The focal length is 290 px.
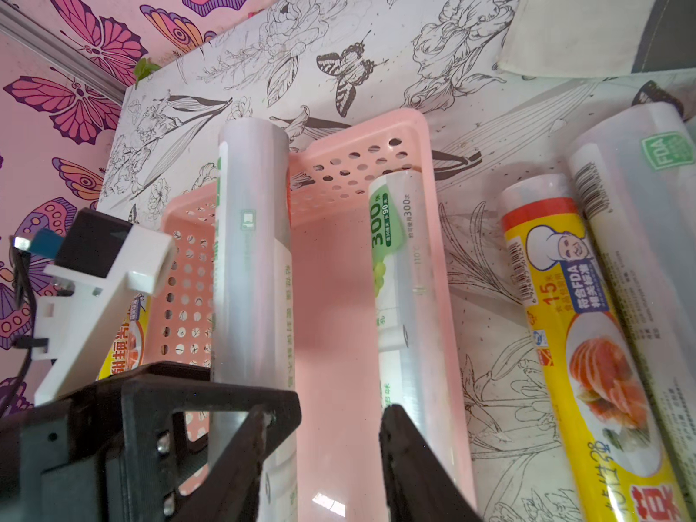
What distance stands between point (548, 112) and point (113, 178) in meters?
0.659

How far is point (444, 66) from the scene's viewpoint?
0.897ft

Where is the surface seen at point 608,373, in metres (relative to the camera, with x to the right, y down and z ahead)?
(0.127, 0.051, 0.156)

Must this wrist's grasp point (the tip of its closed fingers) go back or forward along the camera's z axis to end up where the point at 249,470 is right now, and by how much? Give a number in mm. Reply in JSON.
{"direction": "back", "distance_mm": 20}

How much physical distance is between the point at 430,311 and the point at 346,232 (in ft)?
0.377

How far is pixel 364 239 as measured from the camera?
0.884 ft

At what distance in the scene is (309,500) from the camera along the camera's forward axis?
0.238 m

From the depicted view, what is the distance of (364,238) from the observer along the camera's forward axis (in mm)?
269

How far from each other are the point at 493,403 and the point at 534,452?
31 mm

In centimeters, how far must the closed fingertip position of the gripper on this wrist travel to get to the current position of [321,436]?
17.4

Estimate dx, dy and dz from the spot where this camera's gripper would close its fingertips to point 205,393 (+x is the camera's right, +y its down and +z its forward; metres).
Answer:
(-0.051, 0.001, 0.020)

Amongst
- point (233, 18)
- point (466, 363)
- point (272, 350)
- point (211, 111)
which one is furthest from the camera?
point (233, 18)

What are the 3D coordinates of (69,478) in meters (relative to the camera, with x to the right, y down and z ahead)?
(-0.099, 0.072, 0.097)

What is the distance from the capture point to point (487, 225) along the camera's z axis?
22.9cm

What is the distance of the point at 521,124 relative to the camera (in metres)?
0.234

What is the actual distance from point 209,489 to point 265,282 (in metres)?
0.097

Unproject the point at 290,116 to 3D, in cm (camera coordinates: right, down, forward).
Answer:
(-7.1, -16.2, 34.6)

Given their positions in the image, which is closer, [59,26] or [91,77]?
[59,26]

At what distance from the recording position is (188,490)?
18.1 cm

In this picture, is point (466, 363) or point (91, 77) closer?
point (466, 363)

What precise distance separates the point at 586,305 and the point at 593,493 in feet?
0.275

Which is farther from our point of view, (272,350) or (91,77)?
(91,77)

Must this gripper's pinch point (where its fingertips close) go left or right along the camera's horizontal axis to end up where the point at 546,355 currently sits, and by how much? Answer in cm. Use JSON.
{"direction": "right", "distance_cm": 11.7}

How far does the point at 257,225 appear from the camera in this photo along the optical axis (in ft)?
0.511

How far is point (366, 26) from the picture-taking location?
12.77 inches

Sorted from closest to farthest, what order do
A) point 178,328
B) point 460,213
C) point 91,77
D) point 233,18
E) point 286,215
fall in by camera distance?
point 286,215
point 460,213
point 178,328
point 233,18
point 91,77

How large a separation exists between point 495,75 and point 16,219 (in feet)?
2.471
